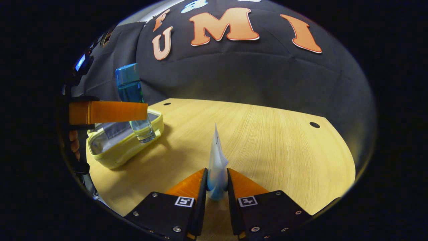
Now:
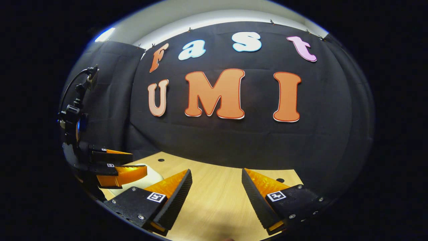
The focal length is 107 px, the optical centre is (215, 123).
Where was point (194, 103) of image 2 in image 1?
[201, 34]
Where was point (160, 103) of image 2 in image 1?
[165, 46]
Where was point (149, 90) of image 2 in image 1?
[153, 42]
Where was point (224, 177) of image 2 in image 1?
[242, 114]
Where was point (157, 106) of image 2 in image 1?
[162, 50]
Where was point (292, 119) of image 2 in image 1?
[314, 50]
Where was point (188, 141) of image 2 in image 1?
[198, 76]
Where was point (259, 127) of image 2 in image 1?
[279, 51]
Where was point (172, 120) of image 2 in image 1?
[177, 56]
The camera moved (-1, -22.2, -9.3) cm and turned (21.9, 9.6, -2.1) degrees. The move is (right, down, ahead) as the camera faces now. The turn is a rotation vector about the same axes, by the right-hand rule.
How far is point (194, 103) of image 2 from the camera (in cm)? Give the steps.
Same point in image 1: (201, 34)
Lens distortion: too large to triangulate
Depth by eye ≈ 61.9 cm
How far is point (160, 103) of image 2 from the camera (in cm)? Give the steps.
Same point in image 1: (165, 46)
Lens distortion: too large to triangulate
Depth by eye ≈ 69.7 cm
